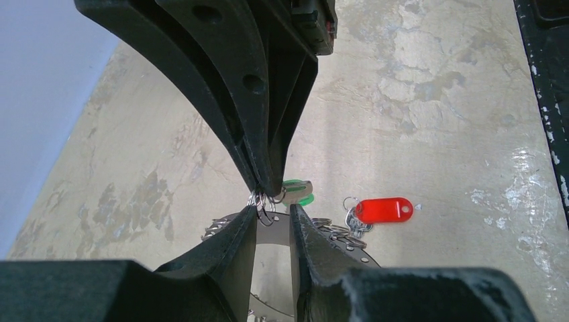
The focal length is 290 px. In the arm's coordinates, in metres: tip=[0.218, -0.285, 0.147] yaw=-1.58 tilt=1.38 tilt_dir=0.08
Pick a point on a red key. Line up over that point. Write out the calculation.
Red key: at (388, 209)
Where the gripper would land: (342, 261)
Offset right in the image ≈ 0.046 m
Offset up in the image ≈ 0.038 m
Image right, in the arm's axes = (cos(yaw), sin(yaw)) = (cos(-1.58), sin(-1.58)) = (-0.009, -1.000)
Image up, in the arm's axes = (-sin(yaw), cos(yaw)) = (1.000, -0.009)
Move = offset right * image right + offset up * image up = 0.046 * (-0.009, -1.000) + 0.038 * (1.000, -0.009) = (0.038, -0.046) m
Goal = tip + move = (0.218, -0.285) + (0.038, -0.046) = (0.256, -0.331) m
Distance to move = sqrt(0.038^2 + (-0.046)^2) = 0.060 m
Lined up to begin with (within 0.02 m)? 0.060 >= 0.02, so no
